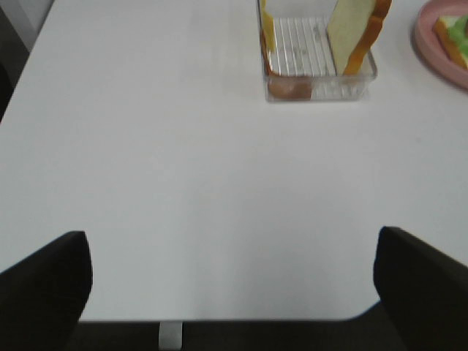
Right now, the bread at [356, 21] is 40 cm from the gripper tips.
